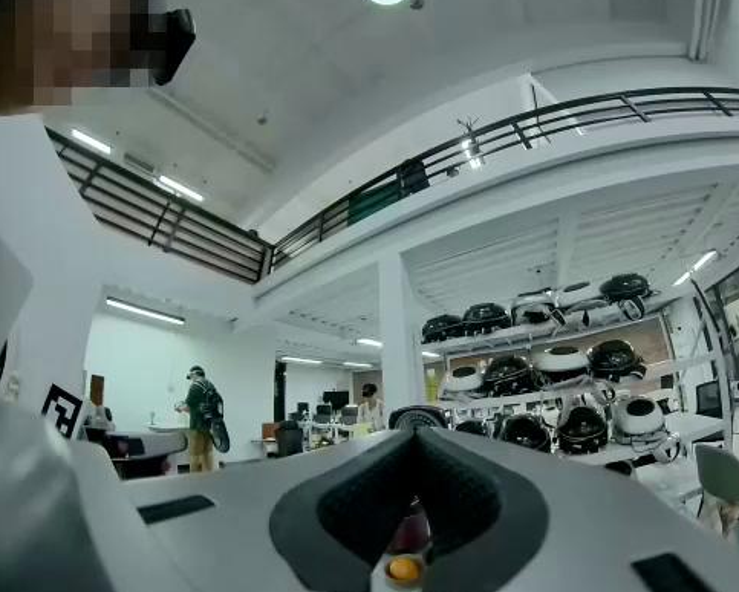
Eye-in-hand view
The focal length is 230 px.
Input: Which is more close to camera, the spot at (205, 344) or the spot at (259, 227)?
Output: The spot at (205, 344).
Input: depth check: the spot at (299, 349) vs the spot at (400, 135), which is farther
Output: The spot at (299, 349).
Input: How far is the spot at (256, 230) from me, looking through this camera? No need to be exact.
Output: 509 centimetres.
